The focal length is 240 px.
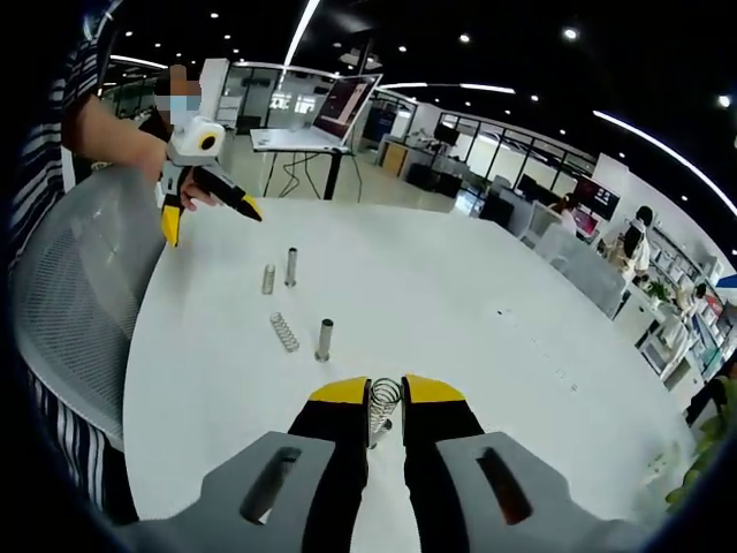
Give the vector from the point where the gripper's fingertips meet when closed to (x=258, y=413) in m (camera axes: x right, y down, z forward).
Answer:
(-0.113, 0.067, 0.053)

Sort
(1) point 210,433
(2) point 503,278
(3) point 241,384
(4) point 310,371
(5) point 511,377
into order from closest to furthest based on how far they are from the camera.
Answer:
1. (1) point 210,433
2. (3) point 241,384
3. (4) point 310,371
4. (5) point 511,377
5. (2) point 503,278

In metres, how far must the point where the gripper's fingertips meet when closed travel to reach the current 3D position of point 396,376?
0.148

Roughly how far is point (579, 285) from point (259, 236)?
108.7 centimetres

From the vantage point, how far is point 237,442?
146mm

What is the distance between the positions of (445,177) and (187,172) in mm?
5333

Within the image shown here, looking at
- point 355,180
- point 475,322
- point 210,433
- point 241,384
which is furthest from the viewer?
point 355,180

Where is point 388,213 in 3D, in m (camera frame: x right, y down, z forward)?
(0.034, -0.176, 0.707)

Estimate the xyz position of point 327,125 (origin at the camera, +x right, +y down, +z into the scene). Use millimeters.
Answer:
(-162, -484, 681)

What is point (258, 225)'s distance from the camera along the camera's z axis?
45.0 centimetres

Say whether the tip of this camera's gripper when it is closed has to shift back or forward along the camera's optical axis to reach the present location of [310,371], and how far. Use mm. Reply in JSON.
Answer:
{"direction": "forward", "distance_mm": 110}

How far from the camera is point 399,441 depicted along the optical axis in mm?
193

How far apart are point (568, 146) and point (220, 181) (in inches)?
244.51

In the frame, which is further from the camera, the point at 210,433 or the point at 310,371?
the point at 310,371

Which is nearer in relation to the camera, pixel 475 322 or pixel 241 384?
pixel 241 384

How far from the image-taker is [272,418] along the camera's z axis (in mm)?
179

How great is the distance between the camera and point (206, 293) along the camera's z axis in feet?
0.891

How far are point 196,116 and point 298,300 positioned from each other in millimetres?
302

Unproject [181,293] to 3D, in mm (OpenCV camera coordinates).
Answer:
(-267, 27, 253)

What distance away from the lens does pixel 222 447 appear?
13.6 cm

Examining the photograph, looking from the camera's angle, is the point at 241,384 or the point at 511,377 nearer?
the point at 241,384

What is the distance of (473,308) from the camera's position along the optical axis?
0.419m

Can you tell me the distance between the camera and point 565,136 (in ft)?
11.912

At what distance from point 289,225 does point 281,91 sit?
545.1 cm

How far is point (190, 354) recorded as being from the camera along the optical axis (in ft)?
0.641

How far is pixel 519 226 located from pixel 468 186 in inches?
70.46

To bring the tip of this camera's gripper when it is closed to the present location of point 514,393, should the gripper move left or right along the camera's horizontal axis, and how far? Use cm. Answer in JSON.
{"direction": "right", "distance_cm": 18.6}
